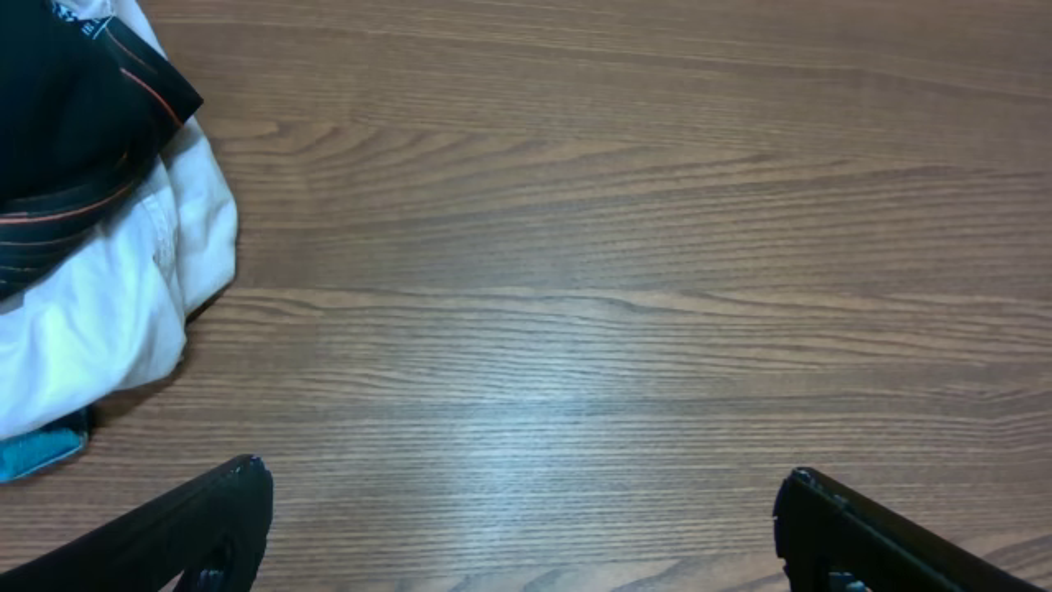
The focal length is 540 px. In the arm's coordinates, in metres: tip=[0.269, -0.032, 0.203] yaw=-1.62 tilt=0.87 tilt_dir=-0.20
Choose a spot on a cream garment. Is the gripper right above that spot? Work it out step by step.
Cream garment: pixel (92, 336)
Where the gripper would land: (456, 510)
Gap right in the picture: about -0.172 m
Gap up in the picture: about 0.069 m
Picture right, in the arm's axes = (cos(yaw), sin(yaw)) = (cos(-1.62), sin(-1.62)) = (-0.049, -0.999)
Picture up, in the arm's axes = (-sin(yaw), cos(yaw)) = (0.999, -0.049)
Move = gap right * picture right + gap up * picture up = -0.172 * (-0.049, -0.999) + 0.069 * (0.999, -0.049) = (0.077, 0.168) m
New position = tip + move = (0.269, -0.032) + (0.077, 0.168) = (0.346, 0.136) m
Length of the move = sqrt(0.077^2 + 0.168^2) = 0.185 m
Lined up (within 0.02 m)? 0.185 >= 0.02, so no
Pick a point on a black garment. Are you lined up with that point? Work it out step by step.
Black garment: pixel (101, 101)
Where the gripper would land: (456, 510)
Gap right in the picture: about -0.169 m
Gap up in the picture: about 0.159 m
Picture right, in the arm's axes = (cos(yaw), sin(yaw)) = (cos(-1.62), sin(-1.62)) = (-0.049, -0.999)
Picture up, in the arm's axes = (-sin(yaw), cos(yaw)) = (0.999, -0.049)
Move = gap right * picture right + gap up * picture up = -0.169 * (-0.049, -0.999) + 0.159 * (0.999, -0.049) = (0.167, 0.161) m
New position = tip + move = (0.269, -0.032) + (0.167, 0.161) = (0.436, 0.129) m
Length of the move = sqrt(0.167^2 + 0.161^2) = 0.232 m
Lined up (within 0.02 m)? 0.232 >= 0.02, so no
